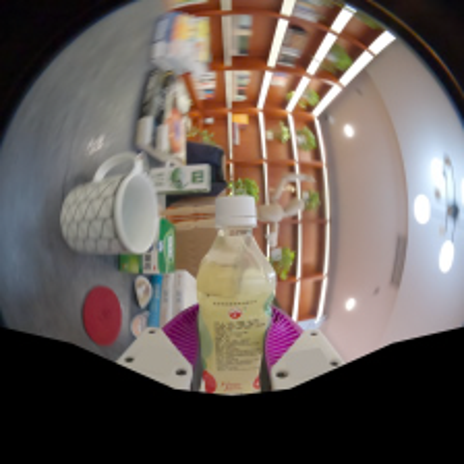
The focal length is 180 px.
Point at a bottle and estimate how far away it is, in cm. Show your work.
Pixel: (235, 282)
Opposite edges: (197, 294), (274, 294)
Span in the image = 274 − 197 = 77 px
True span ≈ 4.4 cm
Distance = focal length × true span / span in the image = 180 × 4.4 / 77 = 10.3 cm
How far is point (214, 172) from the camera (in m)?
0.95
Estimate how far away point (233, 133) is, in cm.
221.8
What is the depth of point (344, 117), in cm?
168.9
